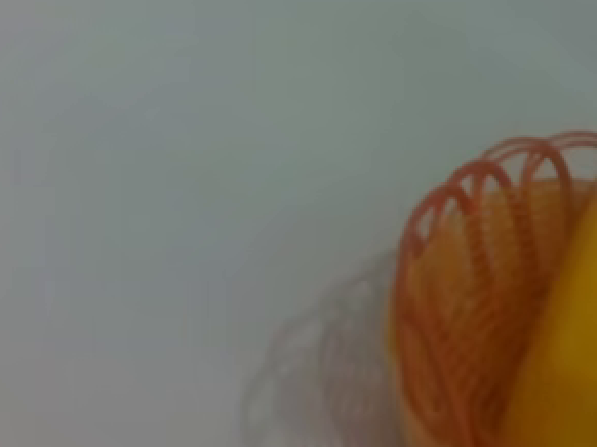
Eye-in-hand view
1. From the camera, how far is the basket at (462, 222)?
13.7 in or so.
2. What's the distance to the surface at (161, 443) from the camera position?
The camera is 11.8 in from the surface at (161, 443).
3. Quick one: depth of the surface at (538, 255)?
It's 14.9 in away.
